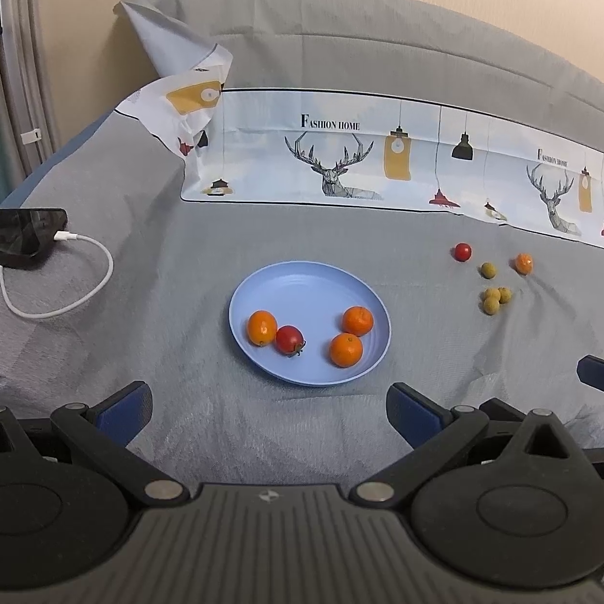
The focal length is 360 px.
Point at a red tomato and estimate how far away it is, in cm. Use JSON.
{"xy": [288, 340], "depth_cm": 39.4}
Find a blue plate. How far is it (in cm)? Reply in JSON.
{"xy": [307, 294], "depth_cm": 47.1}
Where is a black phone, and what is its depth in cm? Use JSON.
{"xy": [11, 237], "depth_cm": 26.6}
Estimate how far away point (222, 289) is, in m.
0.48
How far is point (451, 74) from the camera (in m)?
0.60
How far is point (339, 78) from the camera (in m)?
0.63
